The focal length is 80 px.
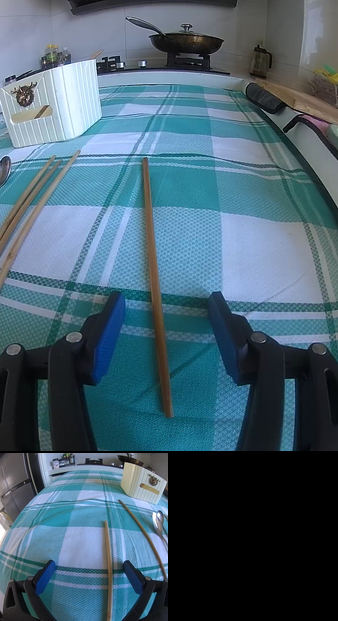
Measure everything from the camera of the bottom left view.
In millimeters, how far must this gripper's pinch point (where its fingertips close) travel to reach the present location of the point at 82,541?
32

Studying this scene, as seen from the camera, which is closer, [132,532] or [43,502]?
[132,532]

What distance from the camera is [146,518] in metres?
0.16

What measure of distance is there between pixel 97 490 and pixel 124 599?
29.5 cm

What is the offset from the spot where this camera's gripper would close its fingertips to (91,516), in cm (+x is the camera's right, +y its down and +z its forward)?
(0.8, -8.2, 3.5)

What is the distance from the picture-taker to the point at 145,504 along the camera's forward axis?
0.20 meters

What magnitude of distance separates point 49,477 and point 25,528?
2.203 feet

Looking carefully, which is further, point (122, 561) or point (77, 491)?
point (77, 491)

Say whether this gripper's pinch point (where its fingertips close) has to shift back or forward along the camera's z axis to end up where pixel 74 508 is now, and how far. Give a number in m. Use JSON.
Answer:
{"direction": "forward", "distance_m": 0.051}

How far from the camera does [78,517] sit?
0.540 ft

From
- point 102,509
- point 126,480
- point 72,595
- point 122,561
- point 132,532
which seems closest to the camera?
point 72,595

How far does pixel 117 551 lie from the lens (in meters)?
0.12

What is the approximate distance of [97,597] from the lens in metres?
0.08

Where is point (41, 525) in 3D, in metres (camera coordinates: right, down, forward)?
(-0.092, -0.025, 0.156)

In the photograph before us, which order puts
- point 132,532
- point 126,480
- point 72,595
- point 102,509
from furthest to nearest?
point 126,480, point 102,509, point 132,532, point 72,595

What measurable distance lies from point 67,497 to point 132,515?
0.19 meters

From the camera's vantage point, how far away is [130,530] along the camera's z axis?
0.455 feet

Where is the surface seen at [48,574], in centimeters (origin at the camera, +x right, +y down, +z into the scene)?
(-4.6, 4.6, 8.5)

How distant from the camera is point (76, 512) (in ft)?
0.57

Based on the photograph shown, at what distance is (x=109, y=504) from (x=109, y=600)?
0.20 metres

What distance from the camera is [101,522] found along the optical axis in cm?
15.4

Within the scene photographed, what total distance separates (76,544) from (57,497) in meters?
0.19

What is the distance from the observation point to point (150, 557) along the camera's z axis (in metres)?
0.10

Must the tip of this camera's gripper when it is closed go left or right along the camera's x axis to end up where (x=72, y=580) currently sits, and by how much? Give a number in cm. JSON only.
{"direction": "left", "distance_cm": 2.4}

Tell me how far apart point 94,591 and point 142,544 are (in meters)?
0.12

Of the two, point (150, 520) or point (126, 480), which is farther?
point (126, 480)

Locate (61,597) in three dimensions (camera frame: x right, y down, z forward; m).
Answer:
(-0.032, 0.081, 0.082)
